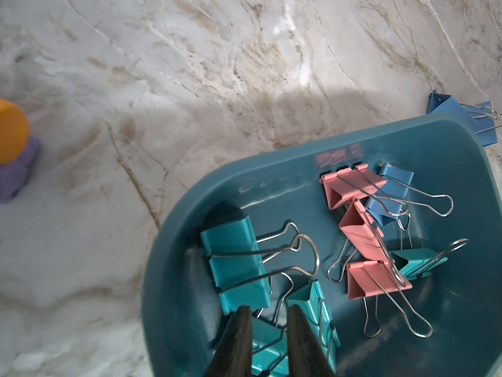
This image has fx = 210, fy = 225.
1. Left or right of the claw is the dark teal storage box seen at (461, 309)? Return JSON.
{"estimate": "right"}
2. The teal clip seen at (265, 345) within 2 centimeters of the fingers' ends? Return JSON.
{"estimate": false}
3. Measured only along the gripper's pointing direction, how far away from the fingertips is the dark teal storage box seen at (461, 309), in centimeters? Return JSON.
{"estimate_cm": 6}
